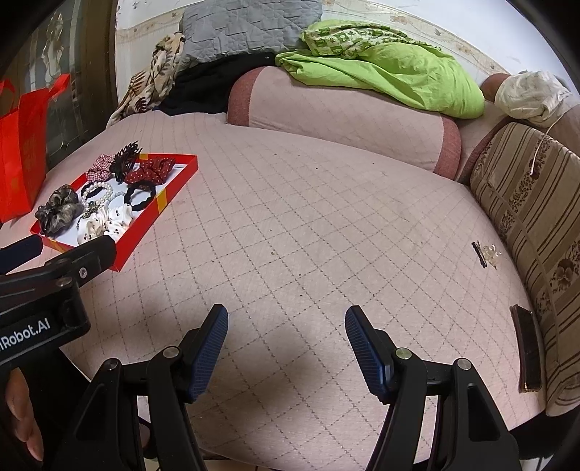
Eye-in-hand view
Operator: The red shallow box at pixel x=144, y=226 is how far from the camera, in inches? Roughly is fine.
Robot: 10 in
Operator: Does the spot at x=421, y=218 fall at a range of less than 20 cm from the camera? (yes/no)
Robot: no
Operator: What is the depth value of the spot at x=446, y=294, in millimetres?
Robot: 245 mm
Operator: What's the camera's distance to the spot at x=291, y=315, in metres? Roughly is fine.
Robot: 0.21 m
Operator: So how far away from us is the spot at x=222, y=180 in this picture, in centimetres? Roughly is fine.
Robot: 37 cm
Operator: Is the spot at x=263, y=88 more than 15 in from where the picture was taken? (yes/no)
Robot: yes
